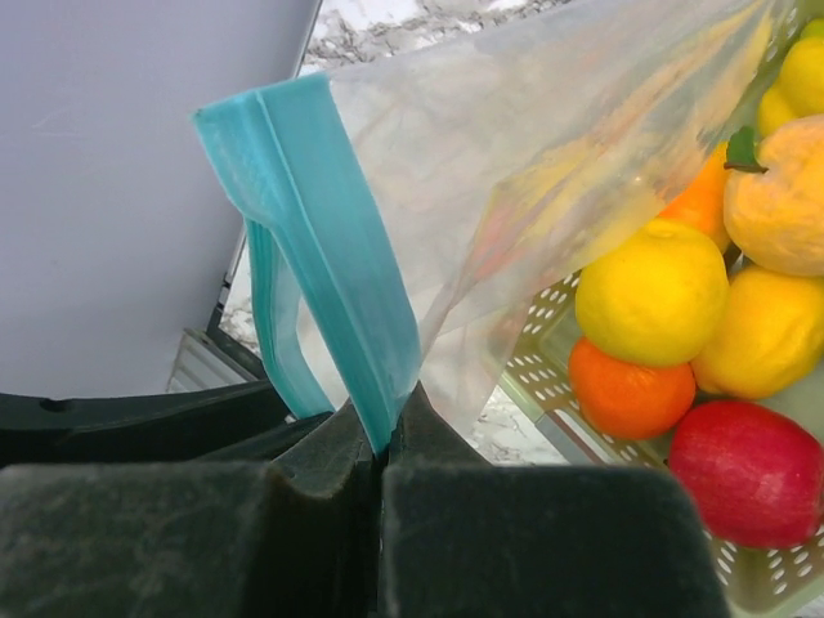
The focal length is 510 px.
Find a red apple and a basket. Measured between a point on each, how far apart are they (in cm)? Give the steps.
Red apple: at (751, 469), depth ≈ 25.0 cm
Basket: at (774, 582), depth ≈ 25.5 cm
Difference across the image ≈ 6.1 cm
Depth difference = 25.5 - 25.0 = 0.5 cm
Distance = √(difference across the image² + depth difference²) = √(6.1² + 0.5²) = 6.1 cm
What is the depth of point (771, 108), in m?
0.292
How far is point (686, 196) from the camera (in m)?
0.293
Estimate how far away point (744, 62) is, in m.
0.269
